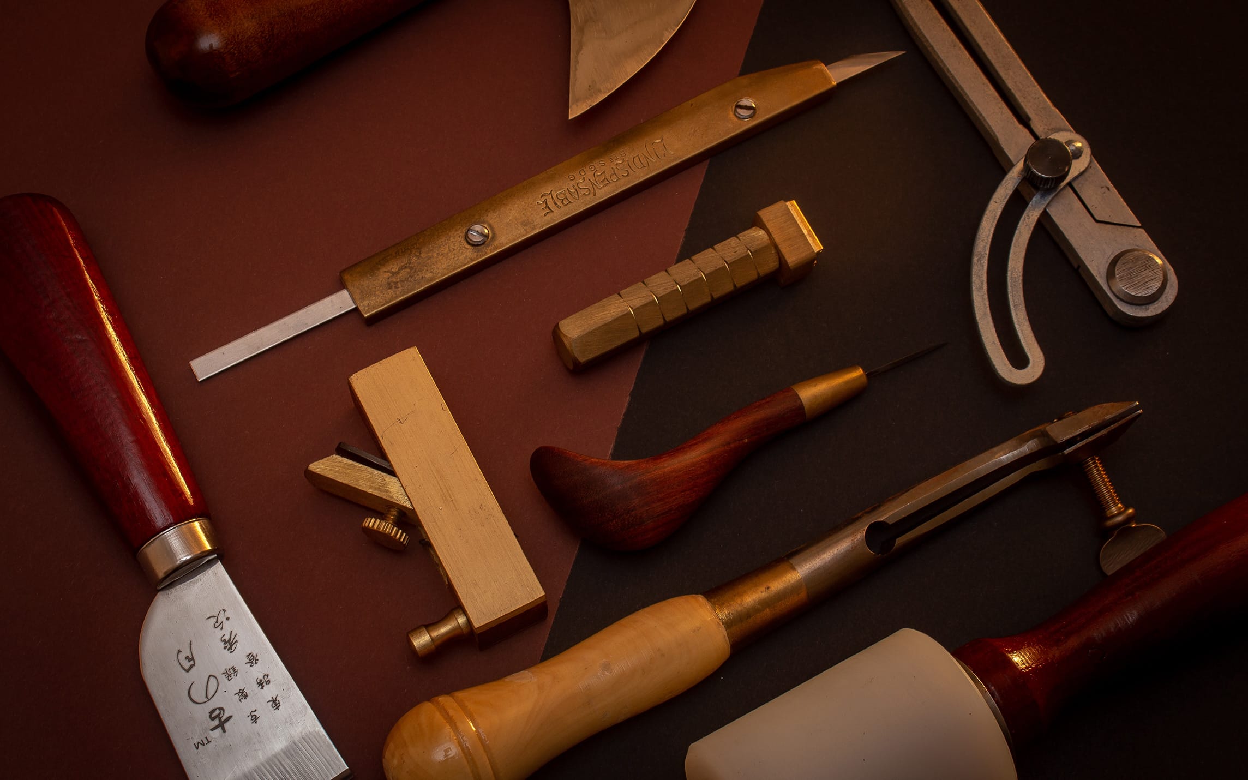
The maximum extent of the metal ferrule ring seen at (178, 551) is roughly 2 cm.
The actual length of the leather crafting tool seen at (556, 201) is close to 21 cm.
The longest side of the boxwood handle tool seen at (700, 622) is approximately 19 cm.
